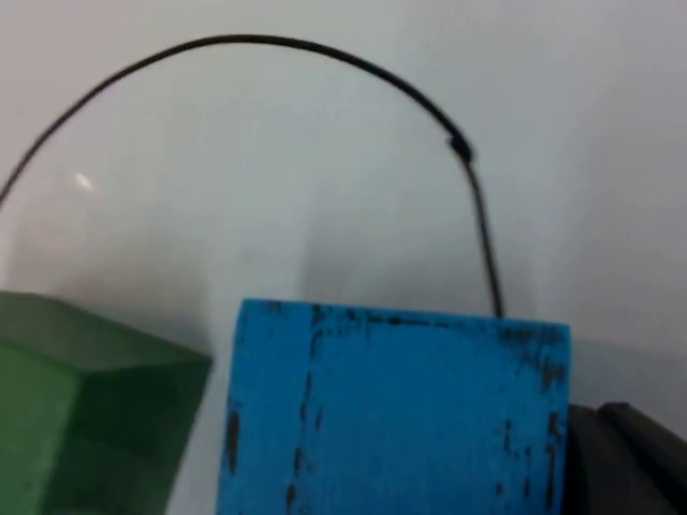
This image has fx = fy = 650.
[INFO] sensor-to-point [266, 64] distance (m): 0.165
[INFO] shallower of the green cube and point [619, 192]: green cube
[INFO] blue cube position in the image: [393, 412]
